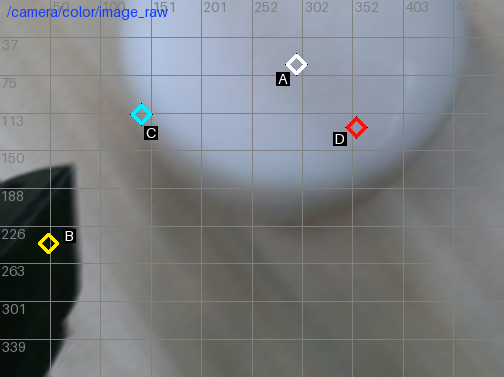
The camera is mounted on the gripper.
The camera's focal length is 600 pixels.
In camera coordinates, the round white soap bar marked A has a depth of 101 mm.
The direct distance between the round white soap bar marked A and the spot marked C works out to 29 mm.
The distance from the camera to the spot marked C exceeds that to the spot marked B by 25 mm.
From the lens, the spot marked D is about 100 mm away.
